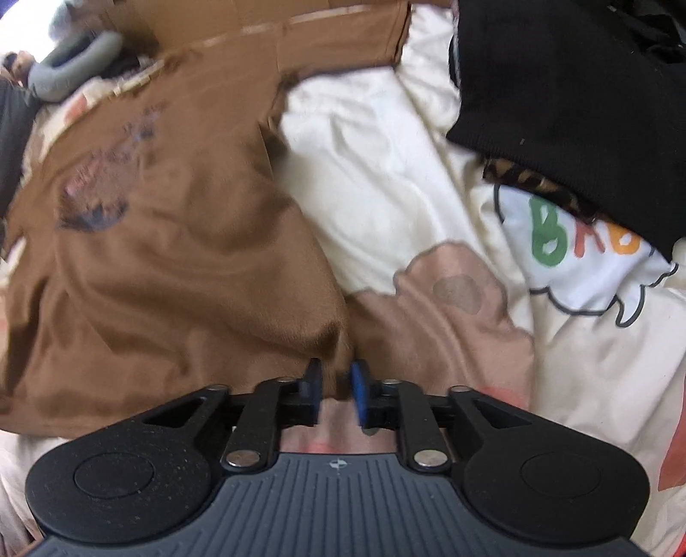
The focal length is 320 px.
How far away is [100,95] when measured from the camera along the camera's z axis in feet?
1.45

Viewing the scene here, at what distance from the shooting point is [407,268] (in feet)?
0.63

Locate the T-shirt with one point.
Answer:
(163,256)

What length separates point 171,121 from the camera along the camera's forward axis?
0.33 meters

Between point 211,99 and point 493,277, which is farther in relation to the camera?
point 211,99

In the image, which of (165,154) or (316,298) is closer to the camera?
(316,298)

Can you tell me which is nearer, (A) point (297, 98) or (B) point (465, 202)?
(B) point (465, 202)

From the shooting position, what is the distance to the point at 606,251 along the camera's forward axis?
0.527 ft

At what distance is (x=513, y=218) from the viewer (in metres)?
0.18

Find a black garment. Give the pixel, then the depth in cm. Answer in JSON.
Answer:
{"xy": [578, 94], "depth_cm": 15.0}

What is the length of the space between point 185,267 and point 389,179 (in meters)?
0.15

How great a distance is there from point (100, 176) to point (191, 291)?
338 mm

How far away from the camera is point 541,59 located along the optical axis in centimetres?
15.3

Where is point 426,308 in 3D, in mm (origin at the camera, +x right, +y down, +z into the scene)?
(51, 10, 179)

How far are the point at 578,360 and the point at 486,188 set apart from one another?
127mm

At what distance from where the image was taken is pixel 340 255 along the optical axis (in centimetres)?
20.5

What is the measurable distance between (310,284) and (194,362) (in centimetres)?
8.2

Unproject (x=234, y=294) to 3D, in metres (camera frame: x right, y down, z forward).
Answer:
(-0.056, 0.002, 0.167)

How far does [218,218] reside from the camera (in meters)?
0.18
